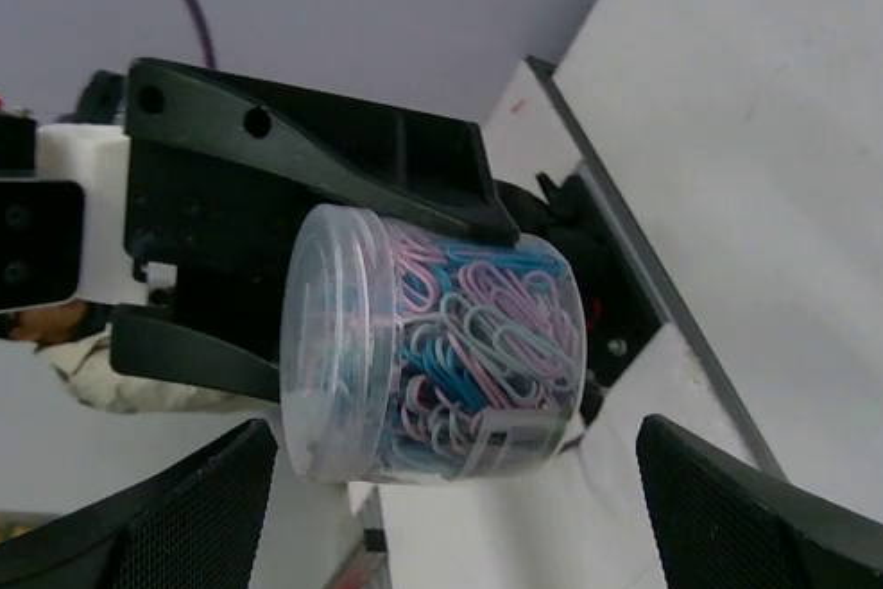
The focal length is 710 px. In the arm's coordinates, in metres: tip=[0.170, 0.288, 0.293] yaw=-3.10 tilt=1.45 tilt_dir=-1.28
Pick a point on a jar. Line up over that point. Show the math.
Jar: pixel (434, 355)
Where the gripper would land: right of the picture
Offset right in the picture ≈ 0.018 m, after correcting for the viewing angle (in raw pixels, the point is left of the landing spot)
Offset up in the picture ≈ 0.003 m
Picture right, in the arm's axes = (cos(yaw), sin(yaw)) = (cos(-3.10), sin(-3.10)) = (-0.999, -0.042)
Picture up, in the arm's axes = (-sin(yaw), cos(yaw)) = (0.042, -0.999)
Move = offset right * picture right + offset up * picture up = 0.018 * (-0.999, -0.042) + 0.003 * (0.042, -0.999) = (-0.018, -0.004) m
Target = tip + move = (0.170, 0.288) + (-0.018, -0.004) = (0.152, 0.284) m
Distance to move = sqrt((-0.018)^2 + (-0.004)^2) = 0.018 m
Lined up before the move (within 0.02 m)? 0.018 < 0.02, so yes
